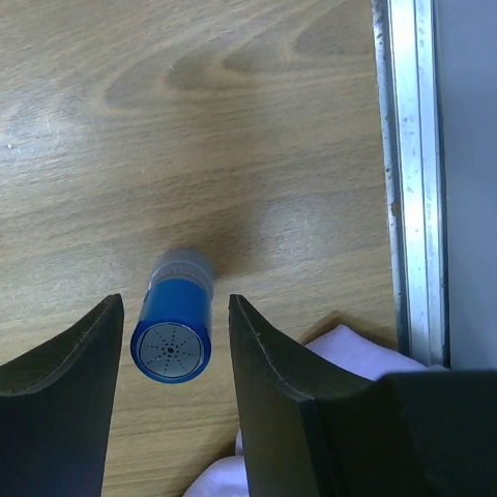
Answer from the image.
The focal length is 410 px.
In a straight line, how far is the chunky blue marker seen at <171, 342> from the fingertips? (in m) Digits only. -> 0.018
